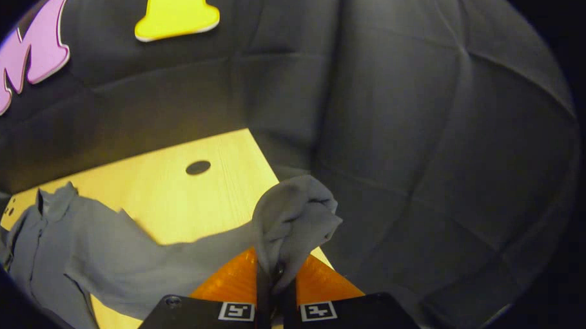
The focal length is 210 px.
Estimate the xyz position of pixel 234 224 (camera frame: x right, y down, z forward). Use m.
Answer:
(-0.079, 0.095, 0.268)

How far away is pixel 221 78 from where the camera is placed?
0.391 m

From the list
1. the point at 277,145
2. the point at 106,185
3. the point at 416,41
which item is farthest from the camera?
the point at 277,145

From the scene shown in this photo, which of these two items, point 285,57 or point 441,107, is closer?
point 441,107

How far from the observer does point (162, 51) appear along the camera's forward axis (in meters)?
0.282

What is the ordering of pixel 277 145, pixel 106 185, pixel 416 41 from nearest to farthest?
pixel 416 41, pixel 106 185, pixel 277 145

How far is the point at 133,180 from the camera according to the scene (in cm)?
34.2

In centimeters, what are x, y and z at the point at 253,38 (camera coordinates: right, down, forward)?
(-7.4, -29.6, 35.1)

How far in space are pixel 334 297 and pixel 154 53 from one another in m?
0.465

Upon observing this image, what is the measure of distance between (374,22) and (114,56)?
1.687ft

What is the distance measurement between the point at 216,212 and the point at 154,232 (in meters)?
0.107

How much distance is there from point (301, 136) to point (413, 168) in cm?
29.1

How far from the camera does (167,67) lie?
313 mm

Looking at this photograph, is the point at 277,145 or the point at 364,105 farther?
the point at 277,145

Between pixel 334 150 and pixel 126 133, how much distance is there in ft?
1.641

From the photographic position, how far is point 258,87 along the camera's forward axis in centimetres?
44.7

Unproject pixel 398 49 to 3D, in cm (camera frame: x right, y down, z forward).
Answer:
(20.5, -23.9, 29.3)

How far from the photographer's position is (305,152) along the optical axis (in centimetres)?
55.6

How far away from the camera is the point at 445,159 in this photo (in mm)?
315

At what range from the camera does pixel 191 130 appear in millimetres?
454

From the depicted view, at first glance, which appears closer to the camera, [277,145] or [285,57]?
[285,57]

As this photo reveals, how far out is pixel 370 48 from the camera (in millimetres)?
327

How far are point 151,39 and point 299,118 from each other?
0.397 metres
